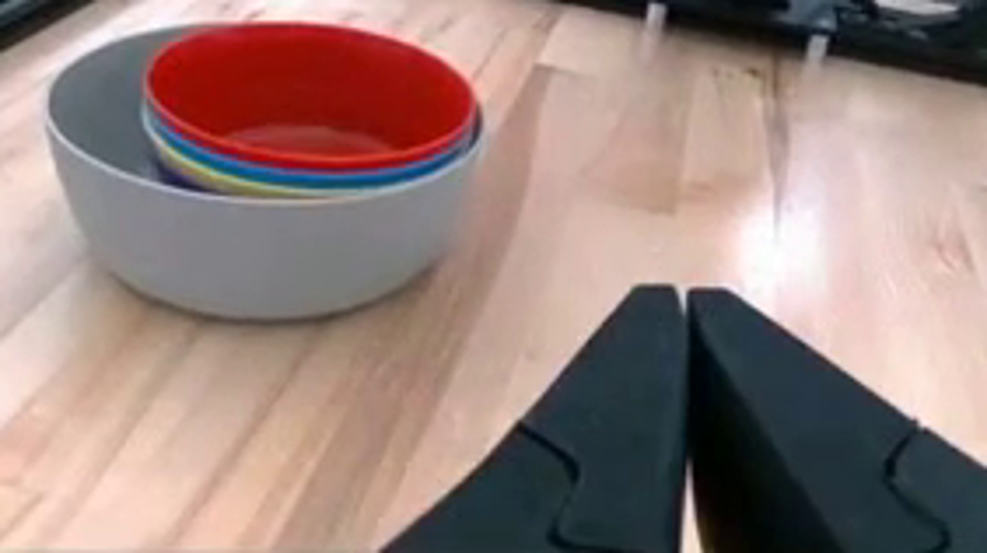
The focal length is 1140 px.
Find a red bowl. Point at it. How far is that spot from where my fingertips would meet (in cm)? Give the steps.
Where the fingertips would meet: pixel (688, 348), depth ≈ 11.0 cm
Red bowl: pixel (288, 92), depth ≈ 46.7 cm
Ahead = object depth − fingertip depth = 46.7 − 11.0 = 35.7 cm
Right of the fingertips ≈ -13.2 cm
Down from the fingertips ≈ -4.3 cm
Total distance = √(ahead² + right² + down²) = √(35.7² + (-13.2)² + (-4.3)²) = 38.3 cm
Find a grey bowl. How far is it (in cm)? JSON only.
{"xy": [229, 257], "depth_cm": 36.8}
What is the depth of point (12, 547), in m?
0.29
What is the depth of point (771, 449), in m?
0.07
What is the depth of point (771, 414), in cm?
7.7
